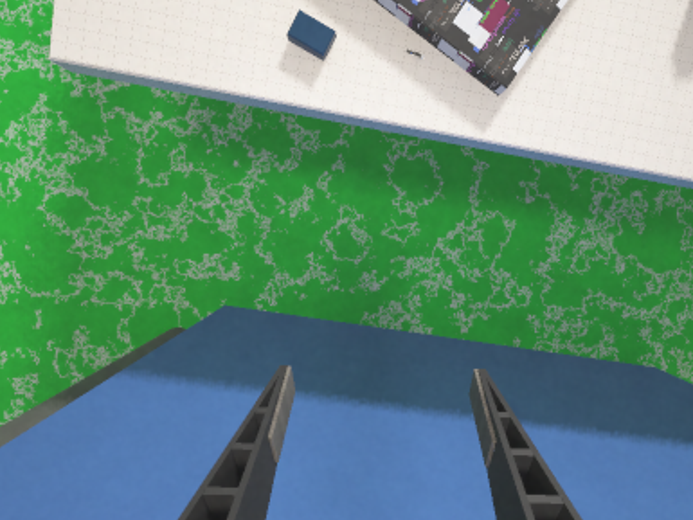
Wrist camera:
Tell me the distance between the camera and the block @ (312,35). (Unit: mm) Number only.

323

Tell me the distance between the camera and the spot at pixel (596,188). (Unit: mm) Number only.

975

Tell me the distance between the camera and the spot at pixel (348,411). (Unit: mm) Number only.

523

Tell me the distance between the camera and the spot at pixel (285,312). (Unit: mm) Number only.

1009

